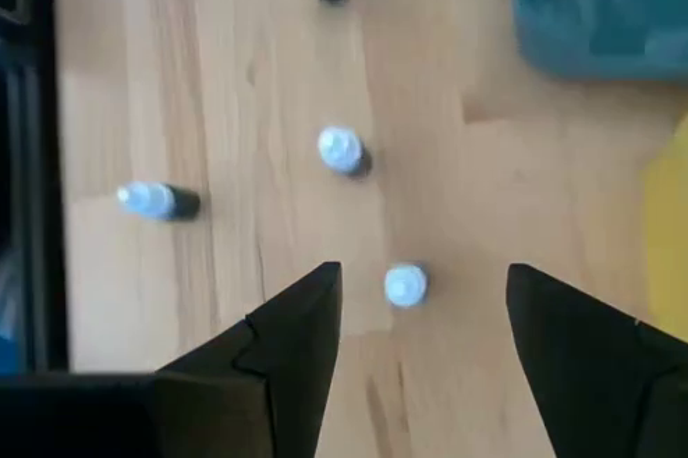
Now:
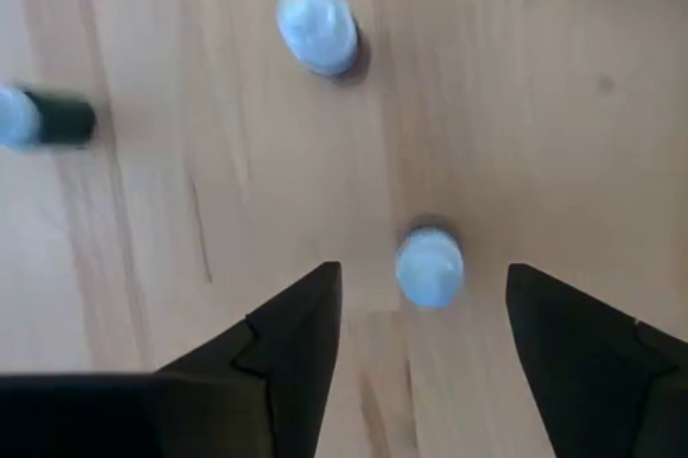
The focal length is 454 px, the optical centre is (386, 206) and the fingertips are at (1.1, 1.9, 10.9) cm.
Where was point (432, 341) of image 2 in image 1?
[417, 351]
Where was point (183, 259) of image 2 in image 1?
[249, 297]
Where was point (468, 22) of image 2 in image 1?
[432, 142]
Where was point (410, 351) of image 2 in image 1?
[402, 359]
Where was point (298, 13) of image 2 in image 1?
[328, 139]
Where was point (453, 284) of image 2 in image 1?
[430, 308]
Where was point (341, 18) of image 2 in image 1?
[352, 142]
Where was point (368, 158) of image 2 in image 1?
[370, 226]
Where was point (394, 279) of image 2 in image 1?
[388, 307]
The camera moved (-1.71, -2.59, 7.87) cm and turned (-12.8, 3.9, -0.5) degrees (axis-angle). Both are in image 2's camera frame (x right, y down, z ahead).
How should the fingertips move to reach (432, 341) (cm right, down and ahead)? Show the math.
In image 1: (417, 351)
Lens distortion: small
With the camera's turn undone = (417, 351) rotated by (12.8, -3.9, 0.5) degrees = (384, 245)
Disparity in y = 245 − 341 = -96 px
Pixels from centre = 245 − 206 = 39 px
Depth = (focal length × move down − pixels from centre × move ahead) / disparity = (454 × (-2.59) − 39 × 7.87) / (-96) = (-1175.86 − 306.93) / (-96) = -1482.79 / (-96) = 15.4 cm
Right of the camera = (x − centre x) × depth / focal length = (432 − 386) × 15.4 / 454 = 1.6 cm
Down from the camera = (y − centre y) × depth / focal length = (341 − 206) × 15.4 / 454 = 4.6 cm
Offset = (right, down, depth) − fingertips = (1.6, 4.6, 15.4) − (1.1, 1.9, 10.9) = (0.5, 2.7, 4.5) cm
If I closed now, would that point be between the fingertips? no
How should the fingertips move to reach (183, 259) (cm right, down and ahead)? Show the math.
In image 1: (249, 297)
Lens distortion: small
With the camera's turn undone = (249, 297) rotated by (12.8, -3.9, 0.5) degrees = (217, 194)
Disparity in y = 194 − 259 = -65 px
Pixels from centre = 194 − 206 = -12 px
Depth = (focal length × move down − pixels from centre × move ahead) / disparity = (454 × (-2.59) − (-12) × 7.87) / (-65) = (-1175.86 − (-94.44)) / (-65) = -1081.42 / (-65) = 16.6 cm
Right of the camera = (x − centre x) × depth / focal length = (183 − 386) × 16.6 / 454 = -7.4 cm
Down from the camera = (y − centre y) × depth / focal length = (259 − 206) × 16.6 / 454 = 1.9 cm
Offset = (right, down, depth) − fingertips = (-7.4, 1.9, 16.6) − (1.1, 1.9, 10.9) = (-8.5, 0.0, 5.7) cm
If I closed now, would that point be between the fingertips? no
